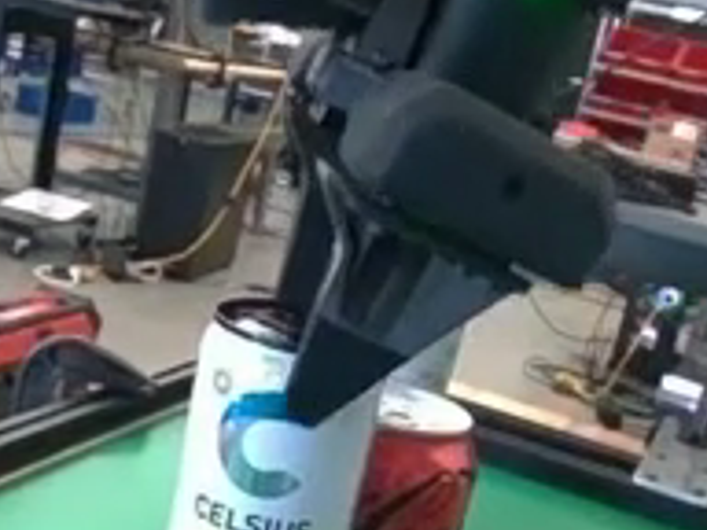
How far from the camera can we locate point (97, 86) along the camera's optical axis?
15.320 ft

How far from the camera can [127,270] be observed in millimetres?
3581

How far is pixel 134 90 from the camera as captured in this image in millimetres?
4599

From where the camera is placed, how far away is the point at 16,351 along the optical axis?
2.10 m

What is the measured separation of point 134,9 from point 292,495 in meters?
3.64

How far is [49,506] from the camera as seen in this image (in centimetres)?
54.5

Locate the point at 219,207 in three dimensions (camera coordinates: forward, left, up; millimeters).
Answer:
(3649, 410, 164)

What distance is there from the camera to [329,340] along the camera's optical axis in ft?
1.05

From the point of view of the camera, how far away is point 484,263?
12.01 inches

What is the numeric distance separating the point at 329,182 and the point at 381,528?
138 mm

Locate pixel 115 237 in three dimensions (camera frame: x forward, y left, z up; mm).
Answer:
(3642, 725, 77)

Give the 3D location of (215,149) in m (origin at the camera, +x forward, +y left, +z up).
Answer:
(3.601, 0.414, 0.334)

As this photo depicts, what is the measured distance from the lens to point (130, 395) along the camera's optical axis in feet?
2.25

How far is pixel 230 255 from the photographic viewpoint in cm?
376.5
